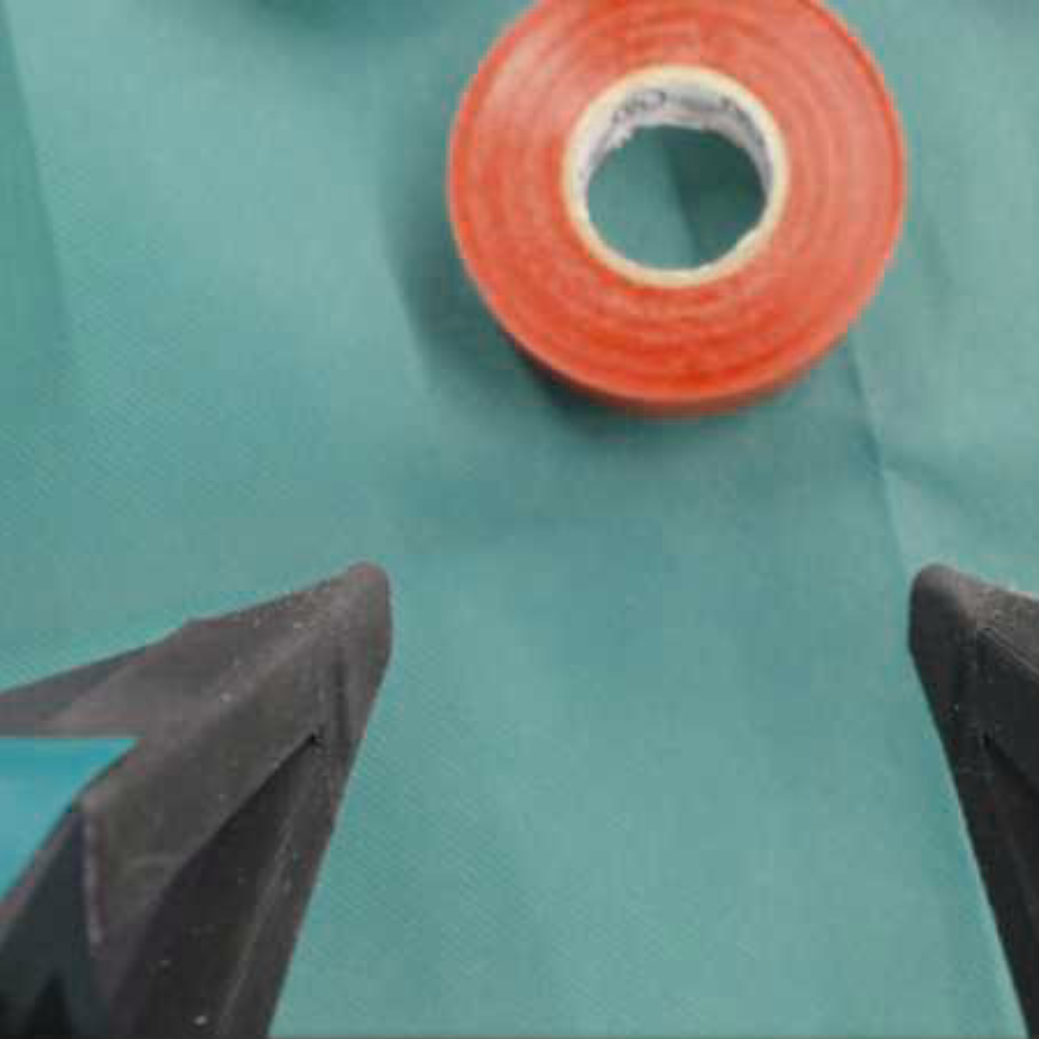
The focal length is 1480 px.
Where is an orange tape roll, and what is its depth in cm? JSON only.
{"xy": [772, 75], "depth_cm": 24.3}
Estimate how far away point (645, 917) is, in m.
0.248
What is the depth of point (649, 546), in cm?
25.5
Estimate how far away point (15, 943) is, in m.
0.090
